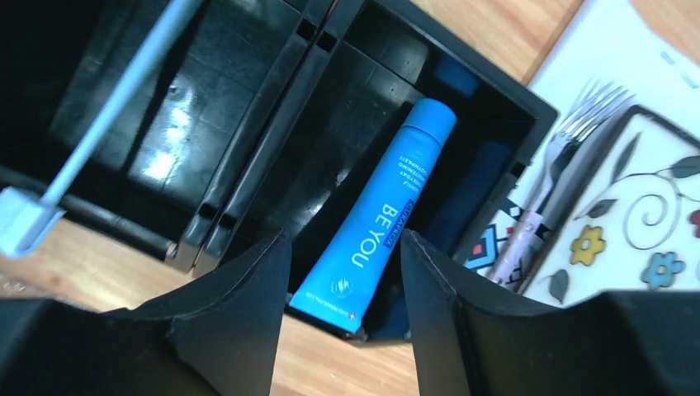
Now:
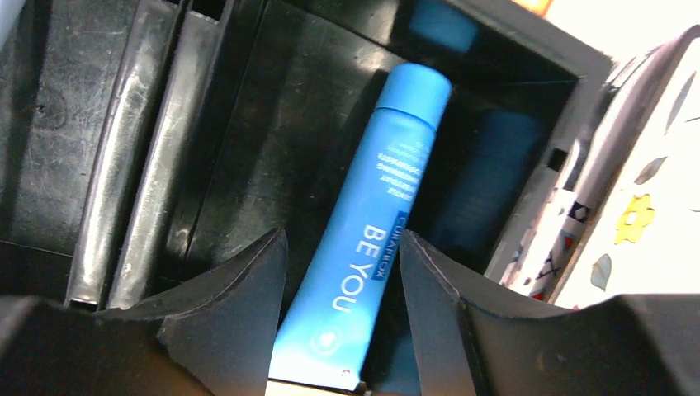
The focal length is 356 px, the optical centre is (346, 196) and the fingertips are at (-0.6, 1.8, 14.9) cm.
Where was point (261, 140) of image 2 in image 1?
[316, 136]
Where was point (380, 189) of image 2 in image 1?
[398, 180]
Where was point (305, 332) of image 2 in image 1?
[327, 278]
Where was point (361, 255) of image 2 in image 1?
[378, 225]
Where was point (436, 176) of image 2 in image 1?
[437, 177]
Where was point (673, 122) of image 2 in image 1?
[619, 174]
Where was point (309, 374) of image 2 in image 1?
[325, 311]
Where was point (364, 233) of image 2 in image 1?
[382, 210]
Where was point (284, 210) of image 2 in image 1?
[322, 191]
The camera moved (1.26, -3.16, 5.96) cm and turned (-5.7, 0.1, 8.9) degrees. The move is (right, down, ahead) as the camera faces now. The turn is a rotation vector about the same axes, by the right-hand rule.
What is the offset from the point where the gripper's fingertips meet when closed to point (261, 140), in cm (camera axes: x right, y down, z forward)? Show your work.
In image 1: (316, 136)
Lens distortion: small
Without the rotation = (316, 136) rotated by (5.7, -0.1, -8.9) degrees = (303, 105)
Disparity in x = 303 - 261 = 42 px
Pixels from centre = 303 - 346 = -43 px
Depth = (focal length * move right - pixels from centre * move ahead) / disparity = (356 * 1.26 - (-43) * 5.96) / 42 = (448.56 - (-256.28)) / 42 = 704.84 / 42 = 16.8 cm
Right of the camera = (x - centre x) * depth / focal length = (261 - 346) * 16.8 / 356 = -4.0 cm
Down from the camera = (y - centre y) * depth / focal length = (140 - 196) * 16.8 / 356 = -2.6 cm
Offset = (right, down, depth) - fingertips = (-4.0, -2.6, 16.8) - (-0.6, 1.8, 14.9) = (-3.4, -4.4, 1.9) cm
Is that point where the fingertips would close? no
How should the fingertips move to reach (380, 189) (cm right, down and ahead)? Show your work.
In image 1: (398, 180)
Lens distortion: small
Without the rotation = (398, 180) rotated by (5.7, -0.1, -8.9) degrees = (392, 136)
Disparity in y = 136 - 189 = -53 px
Pixels from centre = 136 - 196 = -60 px
Depth = (focal length * move down - pixels from centre * move ahead) / disparity = (356 * (-3.16) - (-60) * 5.96) / (-53) = (-1124.96 - (-357.6)) / (-53) = -767.36 / (-53) = 14.5 cm
Right of the camera = (x - centre x) * depth / focal length = (380 - 346) * 14.5 / 356 = 1.4 cm
Down from the camera = (y - centre y) * depth / focal length = (189 - 196) * 14.5 / 356 = -0.3 cm
Offset = (right, down, depth) - fingertips = (1.4, -0.3, 14.5) - (-0.6, 1.8, 14.9) = (2.0, -2.1, -0.4) cm
Is that point where the fingertips would close? maybe
